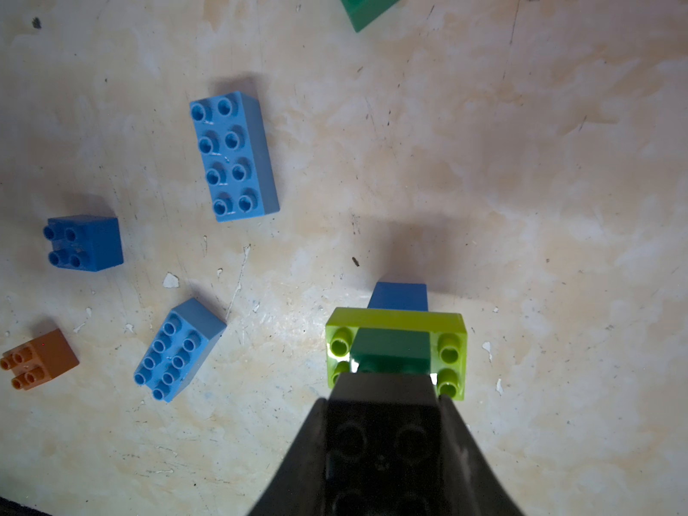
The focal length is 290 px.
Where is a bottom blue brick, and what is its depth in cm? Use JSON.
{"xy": [397, 294], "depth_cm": 17.1}
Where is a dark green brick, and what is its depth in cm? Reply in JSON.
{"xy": [389, 346], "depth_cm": 11.7}
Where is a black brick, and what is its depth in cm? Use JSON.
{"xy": [379, 428], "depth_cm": 7.8}
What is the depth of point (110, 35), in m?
0.178
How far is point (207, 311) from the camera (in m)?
0.207
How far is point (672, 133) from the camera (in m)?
0.149
